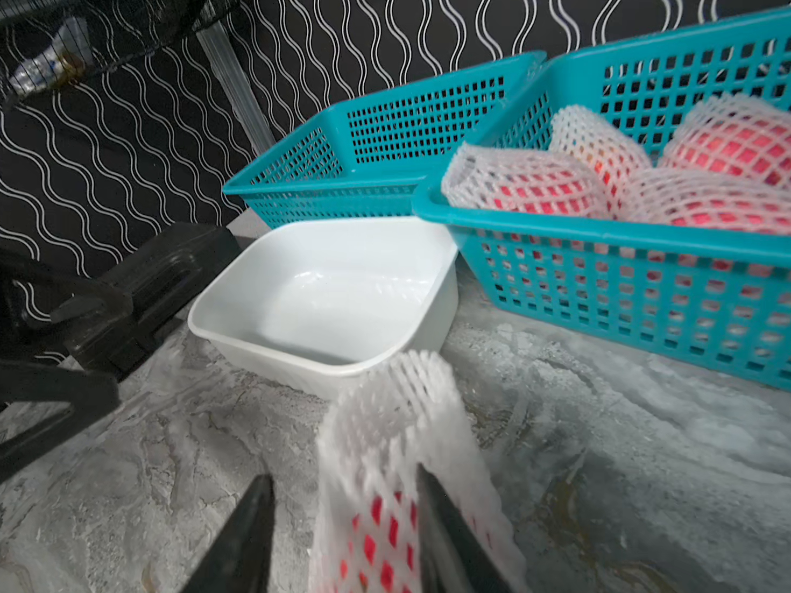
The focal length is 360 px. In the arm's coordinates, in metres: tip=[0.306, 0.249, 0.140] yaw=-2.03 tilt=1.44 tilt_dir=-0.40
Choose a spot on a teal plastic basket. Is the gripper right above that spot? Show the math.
Teal plastic basket: pixel (760, 306)
Spot straight below the gripper: below the image
Error right in the image: about 0.164 m
Error up in the image: about 0.077 m
Image right, in the arm's axes = (cos(yaw), sin(yaw)) = (cos(-2.03), sin(-2.03)) = (-0.443, -0.896)
Image up, in the arm's axes = (-sin(yaw), cos(yaw)) = (0.896, -0.443)
Move = error right * image right + error up * image up = 0.164 * (-0.443, -0.896) + 0.077 * (0.896, -0.443) = (-0.004, -0.181) m
Target = tip + move = (0.306, 0.249) + (-0.004, -0.181) = (0.302, 0.068) m
Length of the move = sqrt((-0.004)^2 + (-0.181)^2) = 0.181 m
Lined up (within 0.02 m)? 0.181 >= 0.02, so no
